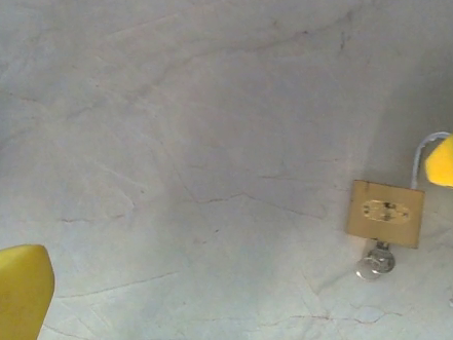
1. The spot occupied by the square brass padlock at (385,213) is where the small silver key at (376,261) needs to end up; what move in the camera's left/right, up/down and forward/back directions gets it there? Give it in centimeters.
right: 0 centimetres, up: 4 centimetres, back: 1 centimetre
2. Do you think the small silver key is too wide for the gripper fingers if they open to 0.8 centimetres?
yes
